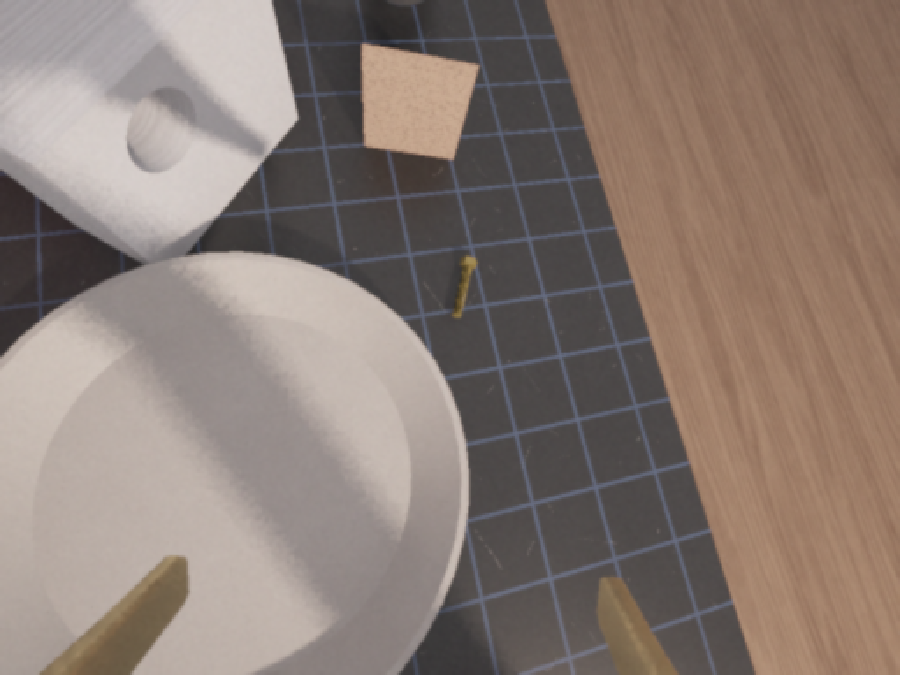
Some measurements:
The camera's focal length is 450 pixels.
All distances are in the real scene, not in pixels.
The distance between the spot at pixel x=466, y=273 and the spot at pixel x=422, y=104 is 0.10 metres.
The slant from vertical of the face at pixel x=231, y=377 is 90 degrees.
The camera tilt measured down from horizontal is 73 degrees.
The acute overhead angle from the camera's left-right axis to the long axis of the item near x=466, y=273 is 78 degrees.
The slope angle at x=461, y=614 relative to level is 0 degrees.
